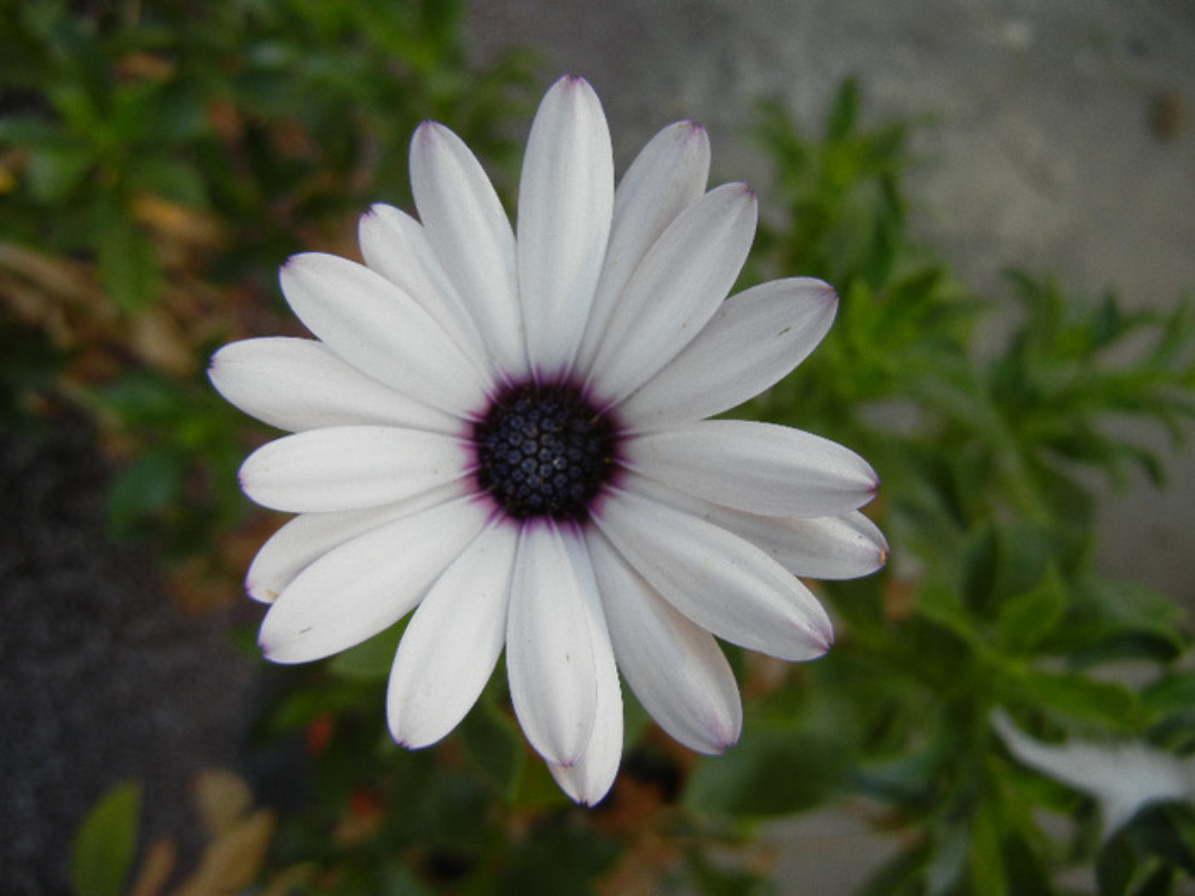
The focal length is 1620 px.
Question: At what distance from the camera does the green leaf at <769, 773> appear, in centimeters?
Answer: 16.8 centimeters.

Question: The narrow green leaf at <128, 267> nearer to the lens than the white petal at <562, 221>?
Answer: No.

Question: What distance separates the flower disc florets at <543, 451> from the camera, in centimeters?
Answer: 14.2 centimeters.

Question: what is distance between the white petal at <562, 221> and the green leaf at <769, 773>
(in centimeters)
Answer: 6.8 centimeters.

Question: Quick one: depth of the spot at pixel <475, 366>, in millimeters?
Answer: 136 millimeters.

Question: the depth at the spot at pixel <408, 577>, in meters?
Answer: 0.129 meters.

